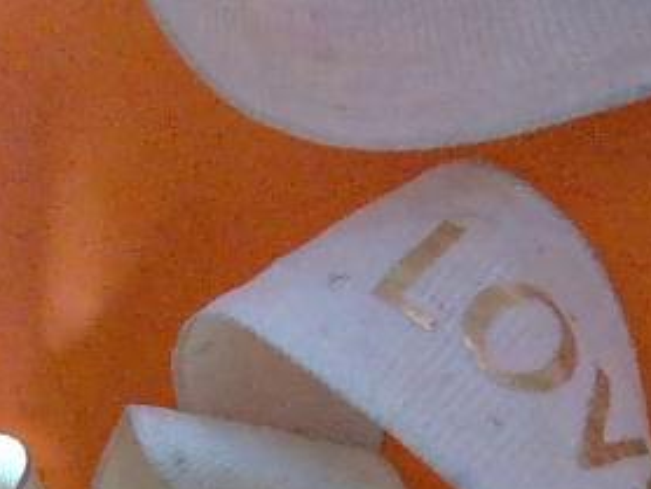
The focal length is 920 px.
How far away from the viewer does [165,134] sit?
0.109 metres

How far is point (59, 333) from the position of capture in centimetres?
12.4

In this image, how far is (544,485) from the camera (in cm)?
6.8

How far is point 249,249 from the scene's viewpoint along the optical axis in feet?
0.344

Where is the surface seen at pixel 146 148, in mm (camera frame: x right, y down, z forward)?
(-21, -11, 111)

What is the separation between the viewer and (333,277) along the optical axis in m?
0.076

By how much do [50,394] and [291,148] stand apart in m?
0.055

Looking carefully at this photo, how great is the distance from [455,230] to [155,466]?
3.7 centimetres

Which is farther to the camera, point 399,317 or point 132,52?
point 132,52

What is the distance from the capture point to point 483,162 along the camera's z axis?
0.276 feet

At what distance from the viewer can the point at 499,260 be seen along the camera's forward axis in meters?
0.076

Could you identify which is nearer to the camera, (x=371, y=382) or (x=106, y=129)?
(x=371, y=382)

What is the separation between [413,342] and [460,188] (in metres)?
0.017

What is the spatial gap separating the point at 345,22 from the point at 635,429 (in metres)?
0.046

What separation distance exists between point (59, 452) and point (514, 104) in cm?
8.3

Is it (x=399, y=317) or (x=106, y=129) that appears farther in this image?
(x=106, y=129)

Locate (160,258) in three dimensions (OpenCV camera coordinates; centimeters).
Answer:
(-2.0, 0.2, 11.2)

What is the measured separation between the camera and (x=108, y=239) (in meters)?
0.116

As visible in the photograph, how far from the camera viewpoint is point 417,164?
0.294 ft

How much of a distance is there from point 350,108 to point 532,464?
0.039m

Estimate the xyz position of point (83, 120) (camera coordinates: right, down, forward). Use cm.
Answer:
(-3.0, -1.5, 11.5)
